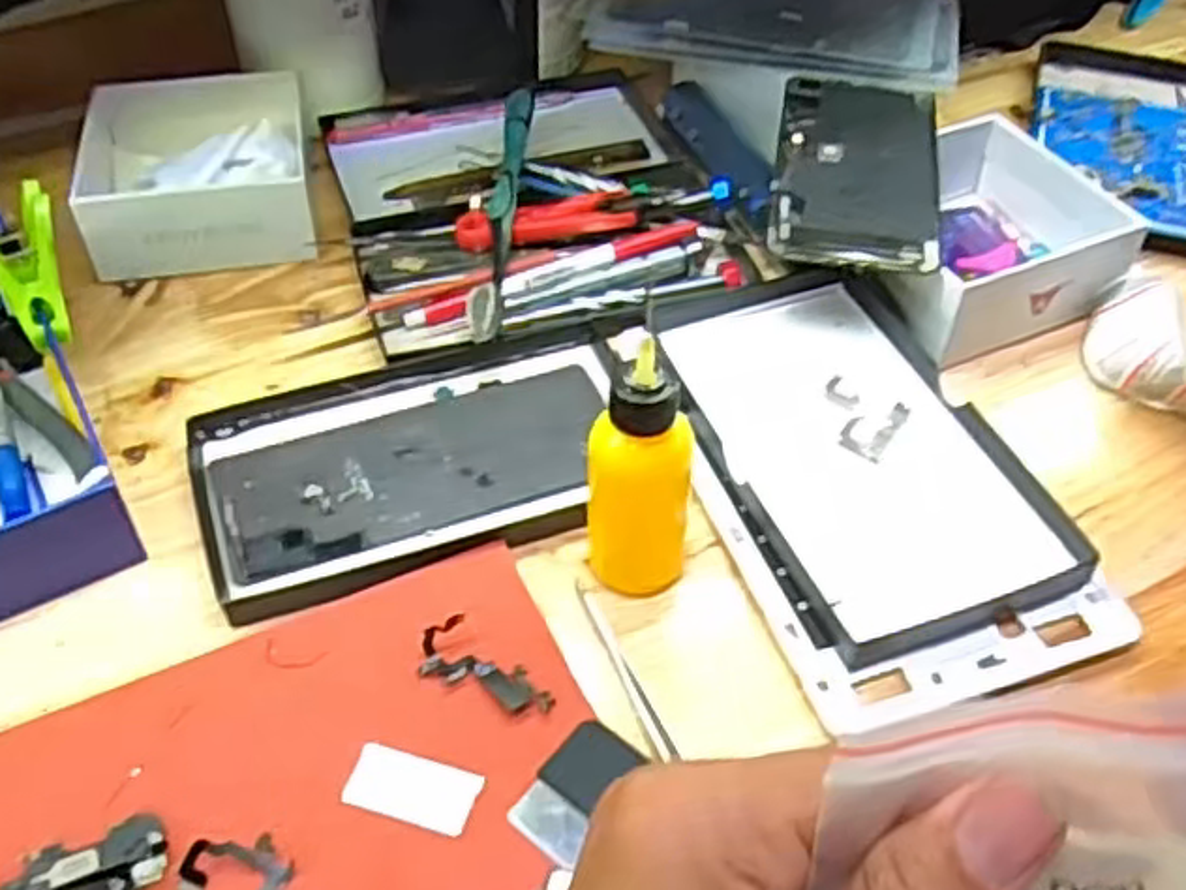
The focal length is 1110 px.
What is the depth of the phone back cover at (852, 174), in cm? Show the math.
Edges: (849, 82), (849, 265)
Real size ≈ 8.3 cm
Size in the image = 265 - 82 = 183 px
Distance from the camera = focal length × real size / size in the image = 1110 × 8.3 / 183 = 50.3 cm
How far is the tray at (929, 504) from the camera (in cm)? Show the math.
Edges: (763, 285), (988, 695)
Real size ≈ 18.3 cm
Size in the image = √((988 - 763)² + (695 - 285)²) = 468 px
Distance from the camera = focal length × real size / size in the image = 1110 × 18.3 / 468 = 43.4 cm
